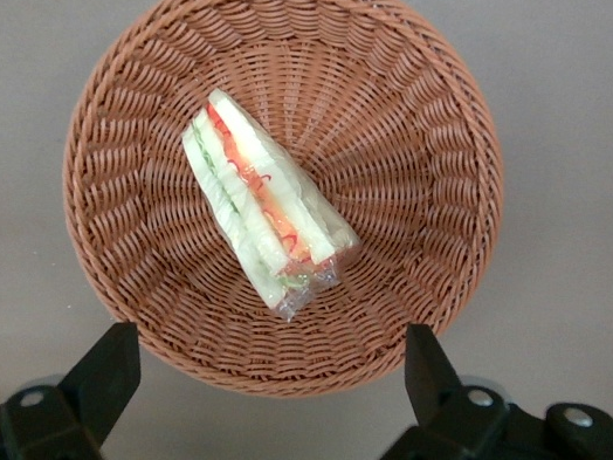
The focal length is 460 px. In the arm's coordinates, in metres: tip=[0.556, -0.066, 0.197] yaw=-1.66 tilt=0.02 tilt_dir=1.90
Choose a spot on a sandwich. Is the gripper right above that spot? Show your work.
Sandwich: pixel (266, 203)
Going straight down, the gripper lands at: (287, 264)
Offset right in the picture ≈ -0.013 m
Offset up in the picture ≈ 0.026 m
Picture right, in the arm's axes = (cos(yaw), sin(yaw)) = (cos(-1.66), sin(-1.66)) = (-0.089, -0.996)
Picture up, in the arm's axes = (-sin(yaw), cos(yaw)) = (0.996, -0.089)
Move = offset right · picture right + offset up · picture up = -0.013 · (-0.089, -0.996) + 0.026 · (0.996, -0.089) = (0.027, 0.011) m
Target = tip + move = (0.556, -0.066) + (0.027, 0.011) = (0.583, -0.055) m
Distance to move = √(0.027² + 0.011²) = 0.029 m
Lined up (within 0.02 m)? 0.029 ≥ 0.02, so no
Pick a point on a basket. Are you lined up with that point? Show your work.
Basket: pixel (399, 191)
Going straight down, the gripper lands at: (287, 264)
Offset right in the picture ≈ 0.077 m
Offset up in the picture ≈ 0.016 m
Picture right, in the arm's axes = (cos(yaw), sin(yaw)) = (cos(-1.66), sin(-1.66)) = (-0.089, -0.996)
Picture up, in the arm's axes = (-sin(yaw), cos(yaw)) = (0.996, -0.089)
Move = offset right · picture right + offset up · picture up = 0.077 · (-0.089, -0.996) + 0.016 · (0.996, -0.089) = (0.009, -0.078) m
Target = tip + move = (0.556, -0.066) + (0.009, -0.078) = (0.565, -0.144) m
Distance to move = √(0.009² + (-0.078)²) = 0.079 m
Lined up (within 0.02 m)? 0.079 ≥ 0.02, so no
